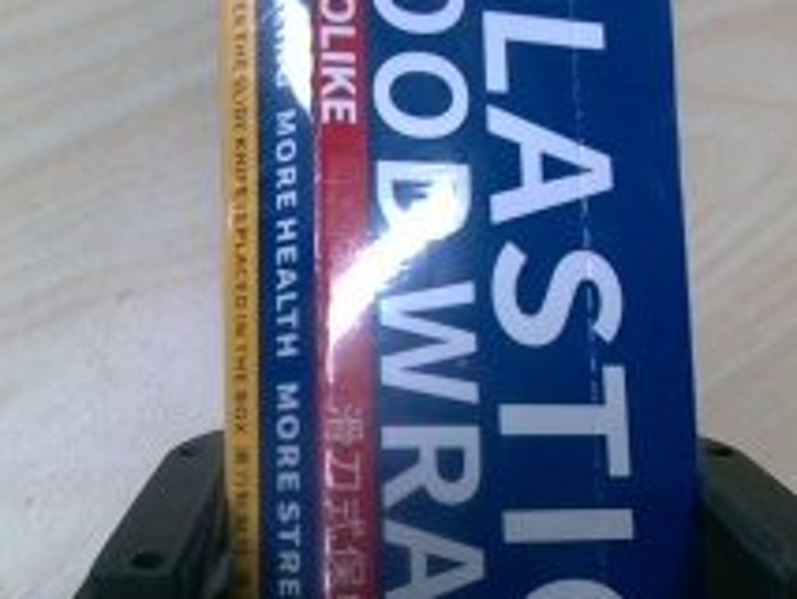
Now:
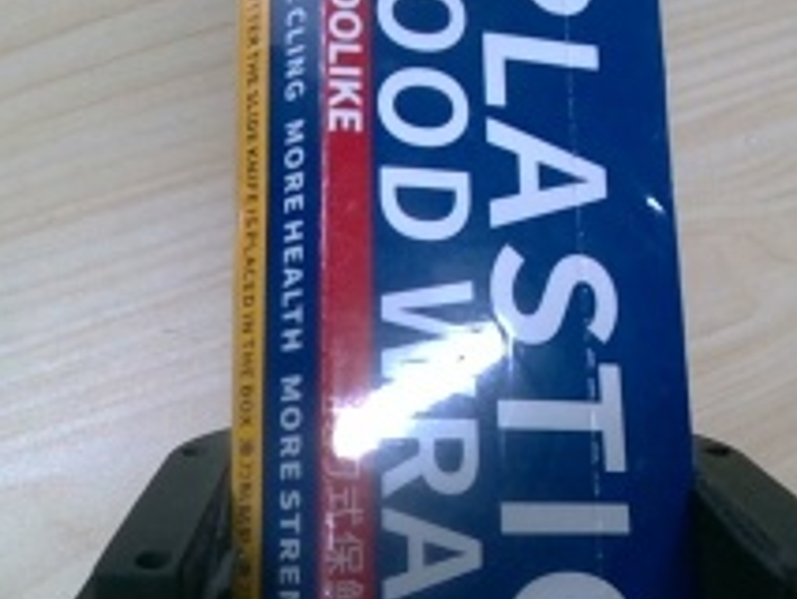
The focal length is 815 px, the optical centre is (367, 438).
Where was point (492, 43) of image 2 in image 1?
moved
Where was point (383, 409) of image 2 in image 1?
moved
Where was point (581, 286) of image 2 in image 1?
moved
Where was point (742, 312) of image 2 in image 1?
hidden
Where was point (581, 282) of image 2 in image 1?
moved
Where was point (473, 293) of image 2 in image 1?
moved
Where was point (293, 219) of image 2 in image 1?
moved
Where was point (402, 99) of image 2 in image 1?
moved
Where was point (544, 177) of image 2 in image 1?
moved
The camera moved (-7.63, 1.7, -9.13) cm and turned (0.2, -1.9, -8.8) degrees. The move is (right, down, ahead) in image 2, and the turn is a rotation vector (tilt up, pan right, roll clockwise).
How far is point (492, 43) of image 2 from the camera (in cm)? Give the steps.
Match in image 1: it moved, so can't triangulate
Depth ≈ 9.4 cm
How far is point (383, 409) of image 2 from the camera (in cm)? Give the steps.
Match in image 1: it moved, so can't triangulate
Depth ≈ 8.2 cm
